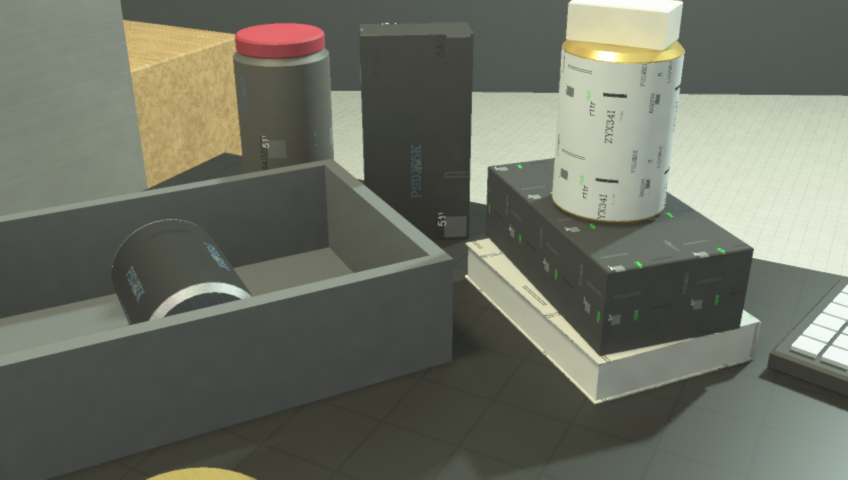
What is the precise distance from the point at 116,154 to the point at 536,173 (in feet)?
1.784

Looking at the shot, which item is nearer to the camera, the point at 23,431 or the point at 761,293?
the point at 23,431

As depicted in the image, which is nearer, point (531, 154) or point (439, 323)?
point (439, 323)

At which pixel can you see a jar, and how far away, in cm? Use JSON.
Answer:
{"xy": [283, 96], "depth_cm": 77.5}

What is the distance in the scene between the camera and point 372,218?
0.625 m

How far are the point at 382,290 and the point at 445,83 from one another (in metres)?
0.221

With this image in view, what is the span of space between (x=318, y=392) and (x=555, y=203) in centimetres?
19.7

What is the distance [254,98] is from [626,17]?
1.226ft

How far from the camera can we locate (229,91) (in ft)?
5.815

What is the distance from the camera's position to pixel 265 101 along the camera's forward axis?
2.551 ft

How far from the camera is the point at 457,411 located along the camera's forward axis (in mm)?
529

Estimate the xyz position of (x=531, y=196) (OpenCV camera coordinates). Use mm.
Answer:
(74, -30, 605)

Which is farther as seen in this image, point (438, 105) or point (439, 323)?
point (438, 105)

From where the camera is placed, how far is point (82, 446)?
1.569ft

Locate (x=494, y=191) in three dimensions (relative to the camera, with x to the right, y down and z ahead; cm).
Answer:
(5.2, -3.6, 65.2)

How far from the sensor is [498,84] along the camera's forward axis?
11.511 feet

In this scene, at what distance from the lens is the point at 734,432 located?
511 mm

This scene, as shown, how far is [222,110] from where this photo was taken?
1.765 meters

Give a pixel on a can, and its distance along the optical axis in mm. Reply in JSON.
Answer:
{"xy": [615, 131], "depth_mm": 532}
